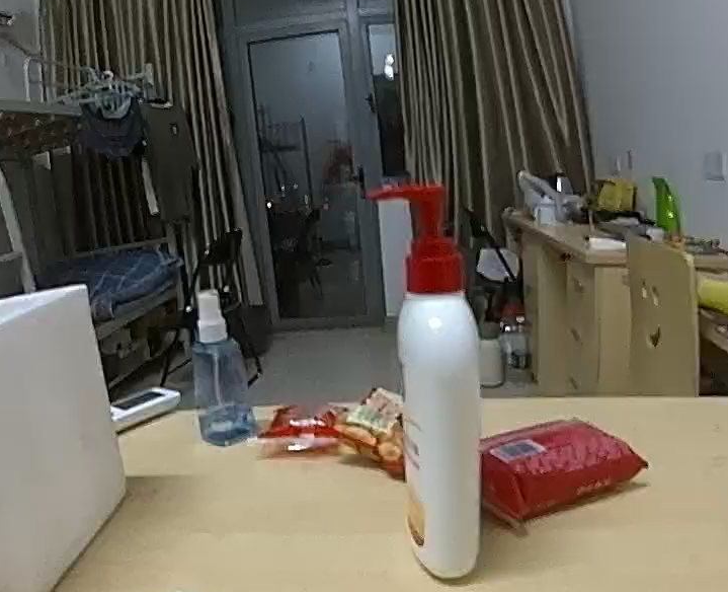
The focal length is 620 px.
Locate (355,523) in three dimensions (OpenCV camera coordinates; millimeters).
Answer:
(-4, 139, 364)

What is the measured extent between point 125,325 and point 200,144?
4.010ft

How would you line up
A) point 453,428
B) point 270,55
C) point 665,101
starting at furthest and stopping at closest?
point 270,55, point 665,101, point 453,428

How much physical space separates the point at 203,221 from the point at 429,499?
11.933 feet

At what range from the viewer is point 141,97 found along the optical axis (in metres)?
2.941

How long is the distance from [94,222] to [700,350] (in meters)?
3.758

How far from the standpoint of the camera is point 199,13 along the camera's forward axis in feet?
11.592

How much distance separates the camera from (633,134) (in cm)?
266.2

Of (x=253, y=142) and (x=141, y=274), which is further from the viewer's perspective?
(x=253, y=142)

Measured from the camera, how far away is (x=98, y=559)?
1.105 ft

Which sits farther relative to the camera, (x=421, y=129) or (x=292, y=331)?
(x=292, y=331)

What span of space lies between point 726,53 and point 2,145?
3202 mm

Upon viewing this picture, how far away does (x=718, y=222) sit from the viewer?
1858 millimetres

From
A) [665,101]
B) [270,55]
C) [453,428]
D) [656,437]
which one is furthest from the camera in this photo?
[270,55]

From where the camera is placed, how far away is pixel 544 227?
7.972ft

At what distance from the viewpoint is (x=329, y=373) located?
10.237 ft

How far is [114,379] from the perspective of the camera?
2989 millimetres

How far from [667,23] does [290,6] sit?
2.383 meters

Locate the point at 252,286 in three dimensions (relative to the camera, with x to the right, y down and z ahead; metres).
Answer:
(-0.687, -0.070, 3.858)

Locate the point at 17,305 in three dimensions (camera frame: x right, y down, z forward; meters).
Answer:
(-0.238, -0.005, 0.387)

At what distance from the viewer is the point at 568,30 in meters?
3.385

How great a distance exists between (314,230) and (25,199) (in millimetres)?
1852

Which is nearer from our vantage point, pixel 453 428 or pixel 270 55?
pixel 453 428
